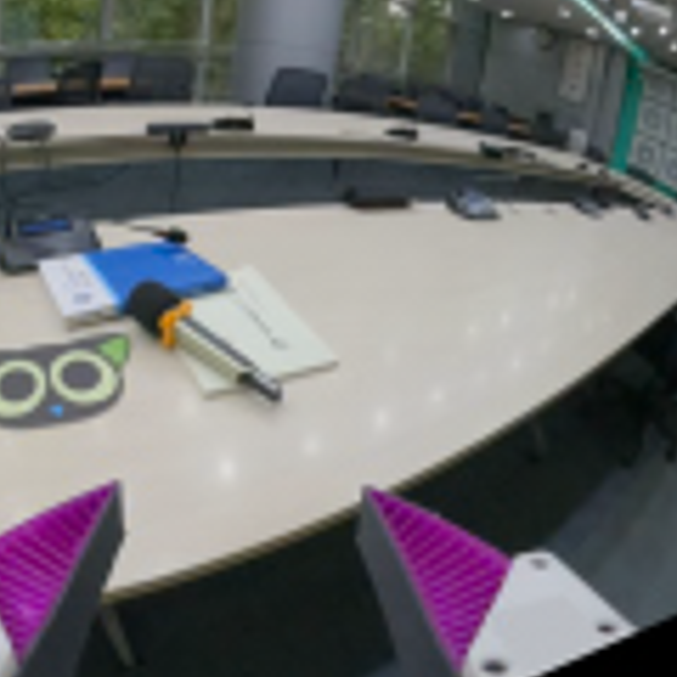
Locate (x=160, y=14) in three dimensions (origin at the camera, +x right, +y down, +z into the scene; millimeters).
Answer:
(-1919, -3819, 4604)

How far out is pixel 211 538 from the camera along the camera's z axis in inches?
17.44

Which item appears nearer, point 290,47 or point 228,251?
point 228,251

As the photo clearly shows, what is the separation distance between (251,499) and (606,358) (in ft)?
2.788

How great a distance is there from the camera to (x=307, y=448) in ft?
1.905

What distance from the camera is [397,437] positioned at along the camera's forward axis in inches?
24.95

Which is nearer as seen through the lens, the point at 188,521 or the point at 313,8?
the point at 188,521

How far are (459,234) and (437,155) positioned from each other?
166.1 cm

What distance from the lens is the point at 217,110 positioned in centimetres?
255.7

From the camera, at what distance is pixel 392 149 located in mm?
2651

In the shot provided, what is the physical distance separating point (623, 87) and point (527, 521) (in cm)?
904.9

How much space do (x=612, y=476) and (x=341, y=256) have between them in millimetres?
1603

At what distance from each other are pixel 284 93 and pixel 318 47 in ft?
2.546

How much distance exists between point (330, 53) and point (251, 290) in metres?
4.040

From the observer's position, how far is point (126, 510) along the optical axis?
1.447 ft

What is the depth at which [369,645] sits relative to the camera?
1.110m

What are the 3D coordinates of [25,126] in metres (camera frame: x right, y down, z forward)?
(-1.218, -0.850, 1.547)

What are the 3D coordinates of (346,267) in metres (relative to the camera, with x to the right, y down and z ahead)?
(0.020, -0.148, 1.043)

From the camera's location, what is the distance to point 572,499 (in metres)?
1.673

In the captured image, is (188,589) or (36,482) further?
(188,589)

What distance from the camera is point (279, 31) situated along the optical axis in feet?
12.225

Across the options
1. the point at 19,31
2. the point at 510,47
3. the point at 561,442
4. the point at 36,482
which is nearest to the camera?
the point at 36,482

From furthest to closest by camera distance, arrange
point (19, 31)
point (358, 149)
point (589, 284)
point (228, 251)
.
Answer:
point (19, 31), point (358, 149), point (589, 284), point (228, 251)
